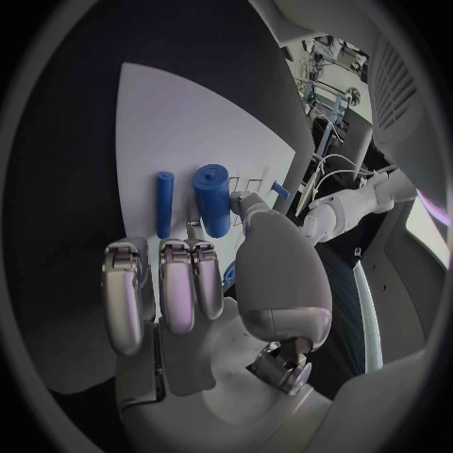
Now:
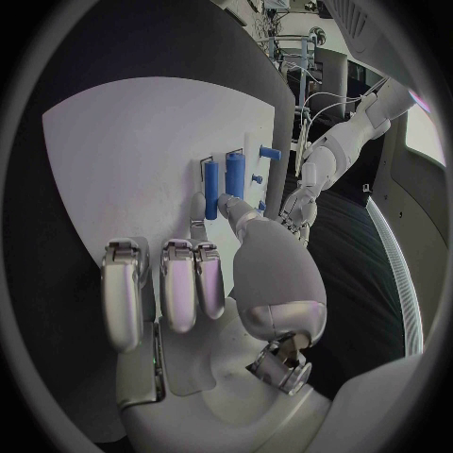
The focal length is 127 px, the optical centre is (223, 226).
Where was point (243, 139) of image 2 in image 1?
[263, 171]
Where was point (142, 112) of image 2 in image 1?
[198, 118]
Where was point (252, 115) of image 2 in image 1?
[275, 153]
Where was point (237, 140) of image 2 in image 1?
[258, 169]
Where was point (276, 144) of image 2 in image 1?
[287, 184]
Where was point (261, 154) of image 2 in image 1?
[273, 188]
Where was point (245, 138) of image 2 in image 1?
[265, 170]
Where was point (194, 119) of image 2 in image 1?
[233, 141]
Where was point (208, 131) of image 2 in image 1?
[239, 154]
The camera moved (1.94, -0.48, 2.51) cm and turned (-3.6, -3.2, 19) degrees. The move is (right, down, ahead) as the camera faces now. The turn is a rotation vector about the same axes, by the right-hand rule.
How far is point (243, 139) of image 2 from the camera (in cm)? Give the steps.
Match in image 1: (263, 171)
Lens distortion: too large to triangulate
Estimated depth ≈ 18.7 cm
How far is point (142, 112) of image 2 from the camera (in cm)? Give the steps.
Match in image 1: (198, 118)
Lens distortion: too large to triangulate
Estimated depth ≈ 7.0 cm
